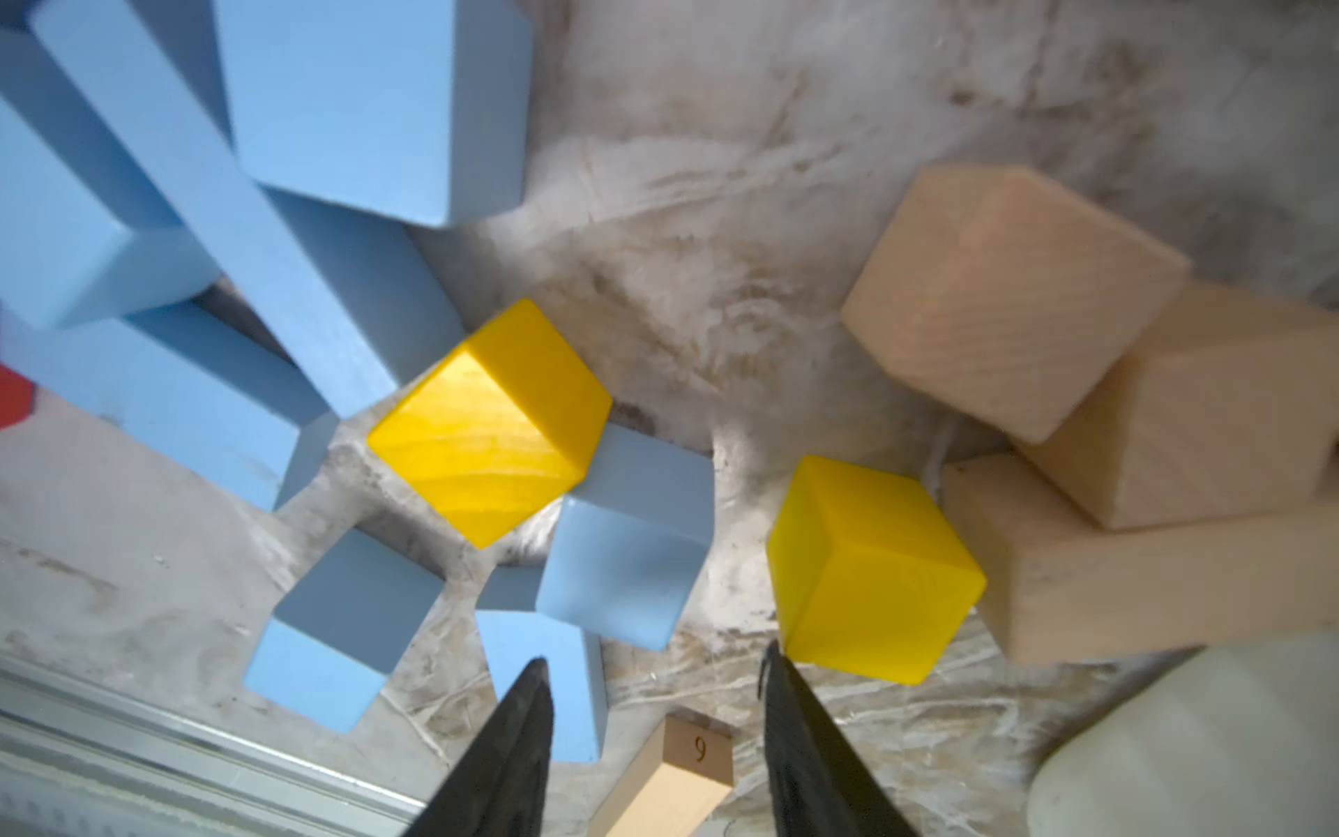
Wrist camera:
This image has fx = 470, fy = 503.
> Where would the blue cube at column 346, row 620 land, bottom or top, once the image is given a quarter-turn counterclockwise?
Bottom.
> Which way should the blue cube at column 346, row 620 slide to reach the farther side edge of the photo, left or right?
Right.
